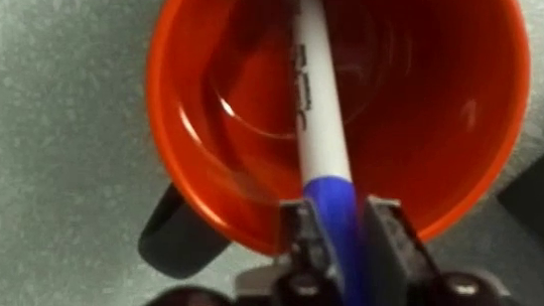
Locate the blue sharpie with one point. x=320, y=98
At which pixel can you see the mug, and how far away, in mm? x=444, y=67, 204 millimeters
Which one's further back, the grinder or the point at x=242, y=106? Can't see any grinder.
